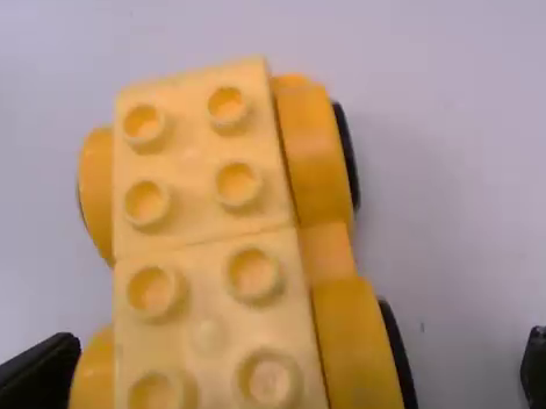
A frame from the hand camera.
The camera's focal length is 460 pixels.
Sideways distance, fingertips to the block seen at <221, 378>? Left 0.5 in.
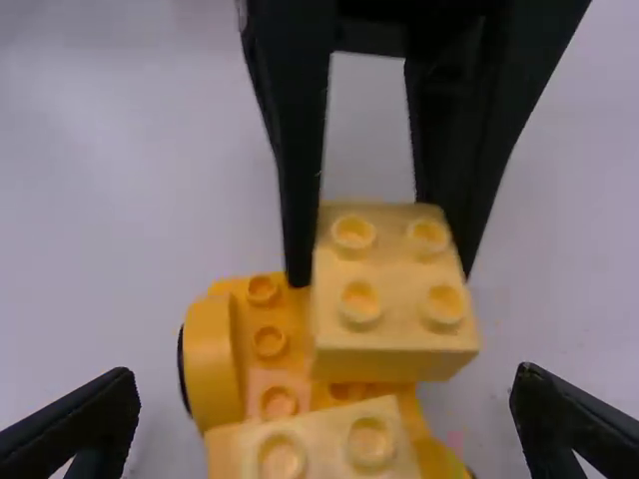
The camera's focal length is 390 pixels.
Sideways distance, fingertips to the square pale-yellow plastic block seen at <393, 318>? Right 0.5 in.
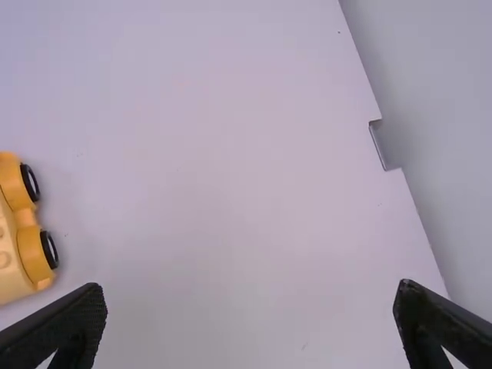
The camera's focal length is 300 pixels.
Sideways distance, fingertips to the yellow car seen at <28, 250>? Left 5.3 in.
